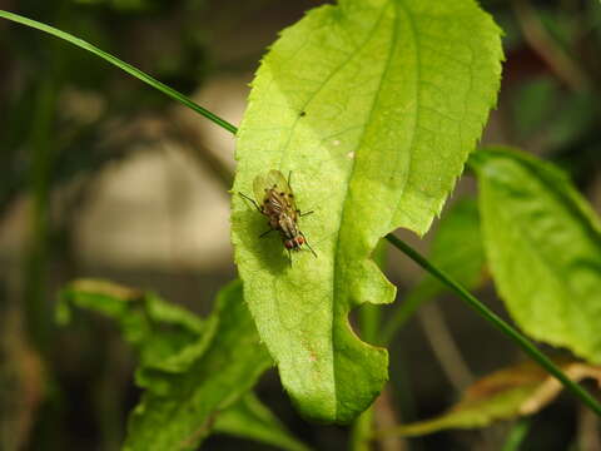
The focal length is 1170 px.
Please give distance of the fly at <279, 209> from the green leaf at <143, 323>. (in metres) Just the number.
0.031

nearer the camera? the fly or the green leaf at <143, 323>
fly

